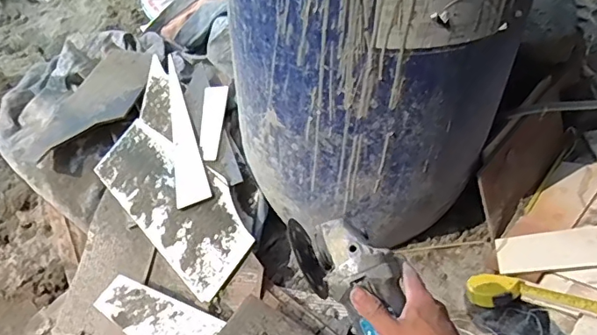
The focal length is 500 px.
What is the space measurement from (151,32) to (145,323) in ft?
2.710

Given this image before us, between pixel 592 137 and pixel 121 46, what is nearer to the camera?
pixel 592 137

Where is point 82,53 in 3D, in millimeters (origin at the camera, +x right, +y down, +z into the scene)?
(-542, -287, 1261)

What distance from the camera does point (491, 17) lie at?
2.193 ft

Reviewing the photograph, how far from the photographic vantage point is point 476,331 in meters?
0.876

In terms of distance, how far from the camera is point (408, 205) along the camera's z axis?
872 mm

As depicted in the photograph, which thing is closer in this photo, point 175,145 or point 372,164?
point 372,164

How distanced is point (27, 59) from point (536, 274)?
7.390 feet

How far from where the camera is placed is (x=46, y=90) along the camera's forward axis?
1203 millimetres

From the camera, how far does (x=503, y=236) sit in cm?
98.4

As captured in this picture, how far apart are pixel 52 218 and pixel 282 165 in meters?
0.541

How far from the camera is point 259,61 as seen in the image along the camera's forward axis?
30.20 inches

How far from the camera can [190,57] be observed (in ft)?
4.243

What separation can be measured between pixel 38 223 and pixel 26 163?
5.11 inches

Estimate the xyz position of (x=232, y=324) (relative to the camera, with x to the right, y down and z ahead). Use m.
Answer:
(-0.108, 0.257, 0.820)

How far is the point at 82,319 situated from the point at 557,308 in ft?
2.855

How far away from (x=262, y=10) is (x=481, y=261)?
62.9cm

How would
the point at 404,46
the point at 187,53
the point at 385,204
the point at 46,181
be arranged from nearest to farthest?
the point at 404,46
the point at 385,204
the point at 46,181
the point at 187,53

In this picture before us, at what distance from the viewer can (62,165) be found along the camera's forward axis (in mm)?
1084

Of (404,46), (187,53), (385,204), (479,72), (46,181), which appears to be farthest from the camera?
(187,53)

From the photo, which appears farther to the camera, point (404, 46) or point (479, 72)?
point (479, 72)

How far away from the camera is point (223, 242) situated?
966mm

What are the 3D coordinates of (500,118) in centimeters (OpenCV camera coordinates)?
(38.6, -9.3, 96.2)
